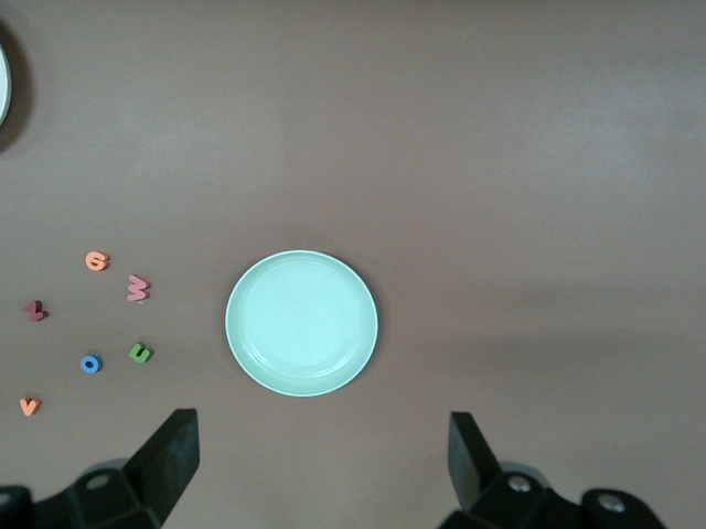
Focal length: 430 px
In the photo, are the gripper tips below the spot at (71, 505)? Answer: nope
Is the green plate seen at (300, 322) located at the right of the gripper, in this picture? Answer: nope
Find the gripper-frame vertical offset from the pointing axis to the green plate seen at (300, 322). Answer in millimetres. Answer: 63 mm down
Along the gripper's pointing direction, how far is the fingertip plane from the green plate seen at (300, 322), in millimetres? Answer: 408 mm
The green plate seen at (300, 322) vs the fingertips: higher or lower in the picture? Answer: higher
